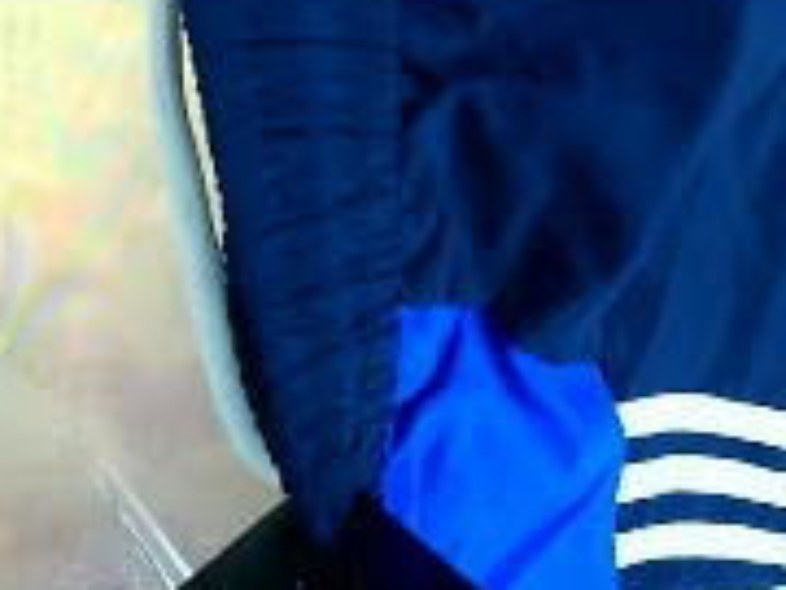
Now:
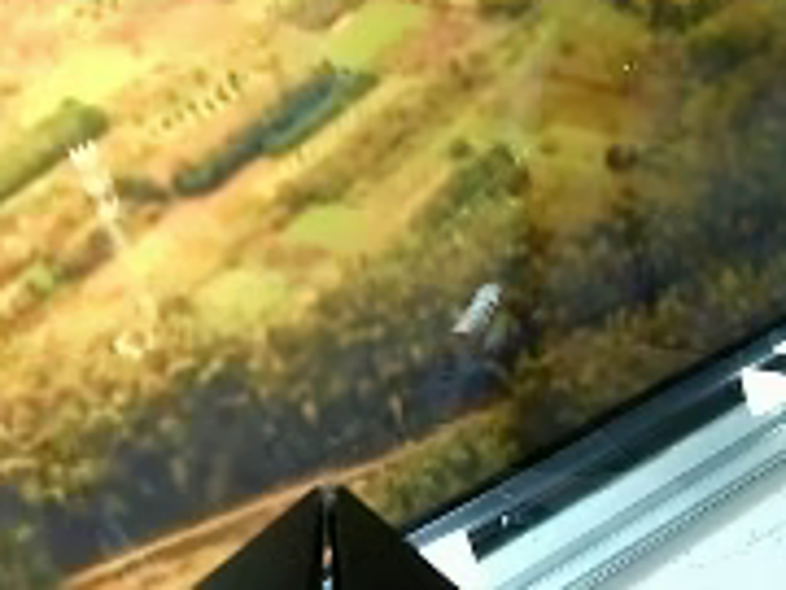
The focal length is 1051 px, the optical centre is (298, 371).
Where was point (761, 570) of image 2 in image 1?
out of view
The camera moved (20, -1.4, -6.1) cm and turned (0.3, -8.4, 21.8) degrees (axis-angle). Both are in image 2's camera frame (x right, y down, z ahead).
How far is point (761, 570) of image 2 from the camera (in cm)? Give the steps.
Match in image 1: out of view, so can't triangulate
Depth ~ 49.4 cm
